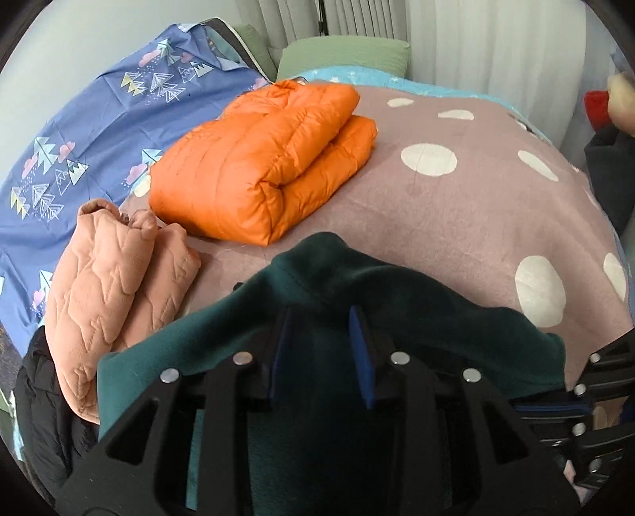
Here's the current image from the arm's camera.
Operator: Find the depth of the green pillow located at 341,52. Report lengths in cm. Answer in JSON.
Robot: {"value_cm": 64.0}
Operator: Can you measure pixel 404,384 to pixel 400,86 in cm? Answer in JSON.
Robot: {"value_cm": 71.8}
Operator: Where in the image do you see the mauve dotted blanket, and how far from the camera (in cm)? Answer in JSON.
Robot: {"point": [456, 222], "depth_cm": 20.8}
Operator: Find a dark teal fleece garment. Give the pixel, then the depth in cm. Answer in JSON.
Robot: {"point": [397, 301], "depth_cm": 13.2}
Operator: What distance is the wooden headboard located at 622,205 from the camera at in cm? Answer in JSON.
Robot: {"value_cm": null}
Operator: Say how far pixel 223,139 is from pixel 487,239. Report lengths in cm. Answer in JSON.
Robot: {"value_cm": 30.7}
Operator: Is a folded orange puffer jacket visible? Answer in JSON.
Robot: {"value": true}
